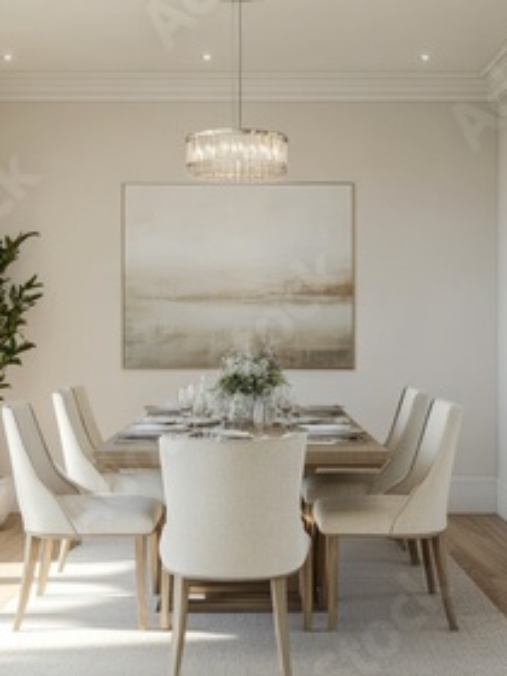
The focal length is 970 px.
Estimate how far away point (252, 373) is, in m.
4.523
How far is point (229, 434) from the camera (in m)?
4.189
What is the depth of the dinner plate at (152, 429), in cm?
457.8
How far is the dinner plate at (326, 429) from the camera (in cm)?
458.0
